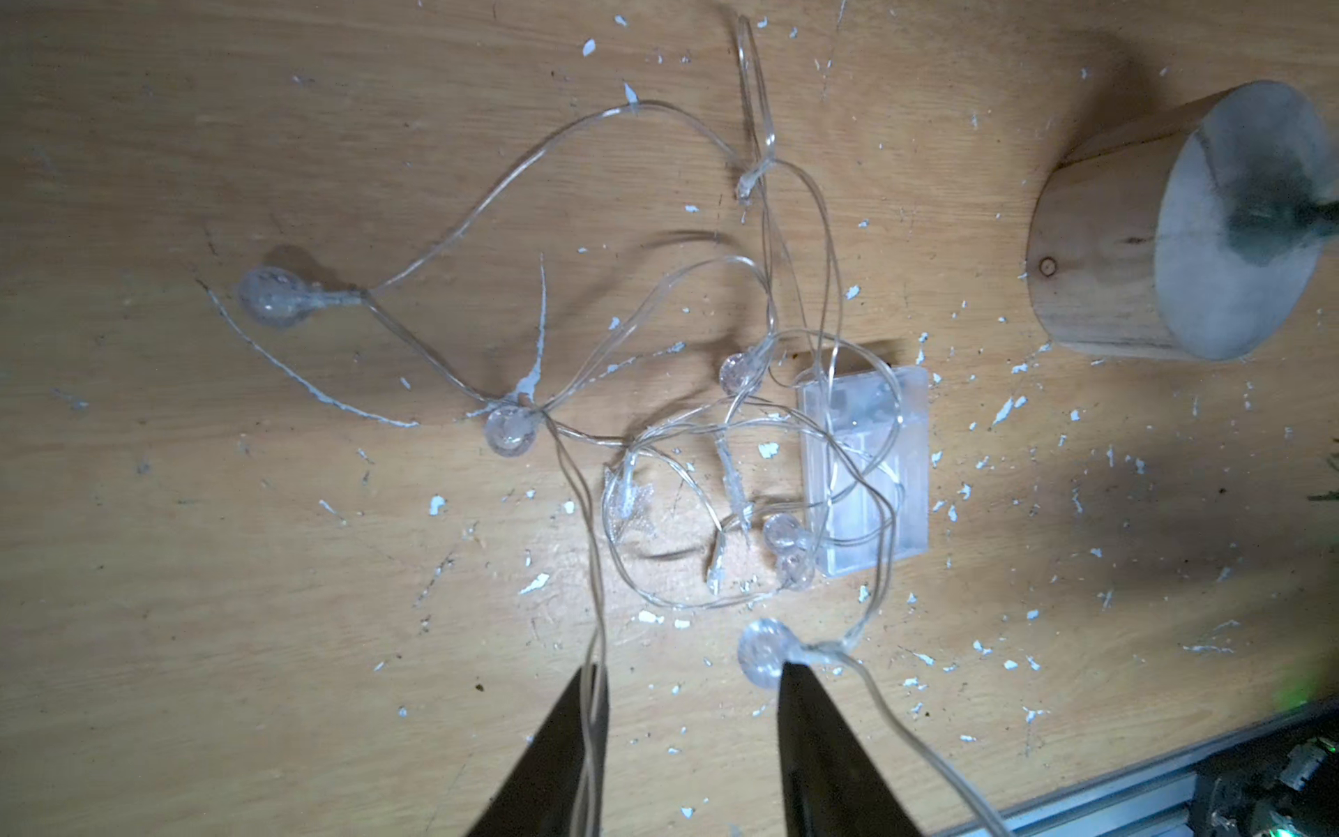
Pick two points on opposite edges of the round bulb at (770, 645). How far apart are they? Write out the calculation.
Actual size ≈ 2.8 cm
Edges: (746, 676), (786, 626)
Size in pixels = √((786 − 746)² + (676 − 626)²) = 64 px
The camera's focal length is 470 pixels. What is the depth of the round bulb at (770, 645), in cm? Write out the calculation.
Distance = focal length × actual size / size in pixels = 470 × 2.8 / 64 = 20.6 cm
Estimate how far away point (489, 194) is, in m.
0.153
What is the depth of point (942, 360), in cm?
21.2
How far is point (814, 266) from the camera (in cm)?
18.8
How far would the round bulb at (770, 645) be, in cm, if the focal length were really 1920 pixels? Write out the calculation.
Distance = focal length × actual size / size in pixels = 1920 × 2.8 / 64 = 84.0 cm
